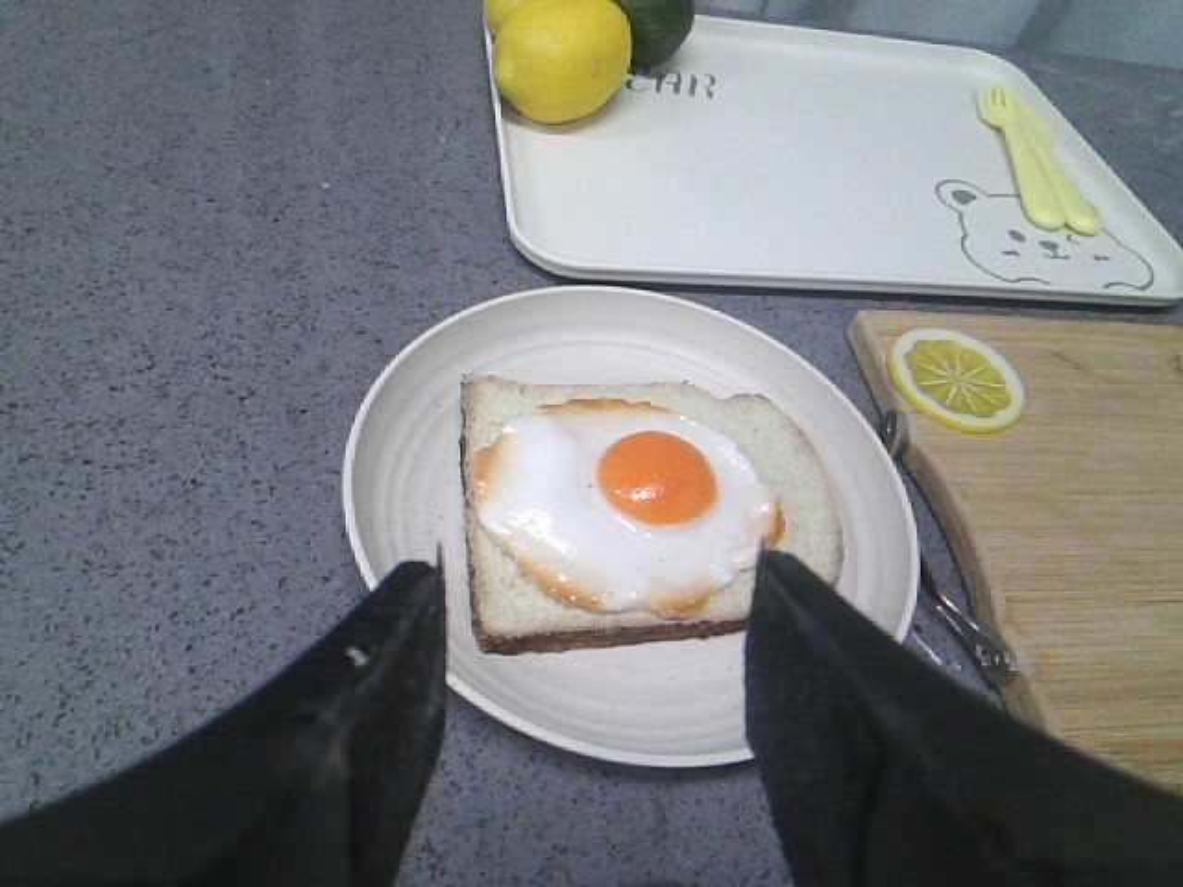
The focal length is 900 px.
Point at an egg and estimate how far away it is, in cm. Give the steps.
Location: (629, 498)
Opposite edges: (534, 412), (714, 592)
Apparent size = √((714 - 534)² + (592 - 412)²) = 255 px
Actual size ≈ 9.0 cm
Distance from the camera = focal length × actual size / apparent size = 900 × 9.0 / 255 = 31.8 cm
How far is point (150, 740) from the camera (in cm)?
25.5
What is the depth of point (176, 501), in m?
0.307
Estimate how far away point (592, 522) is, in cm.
30.2
